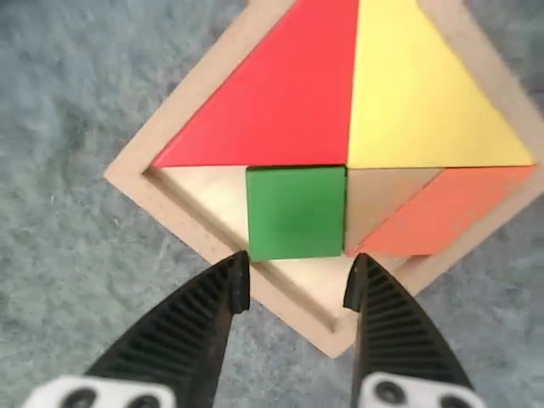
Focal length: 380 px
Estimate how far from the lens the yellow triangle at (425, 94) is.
I'd estimate 129 millimetres.
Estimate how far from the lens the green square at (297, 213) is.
I'd estimate 142 millimetres.
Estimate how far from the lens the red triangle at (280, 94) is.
I'd estimate 127 millimetres.
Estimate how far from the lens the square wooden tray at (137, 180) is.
I'd estimate 136 millimetres.
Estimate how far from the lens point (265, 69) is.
I'd estimate 124 millimetres.
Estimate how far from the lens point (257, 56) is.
I'd estimate 122 millimetres.
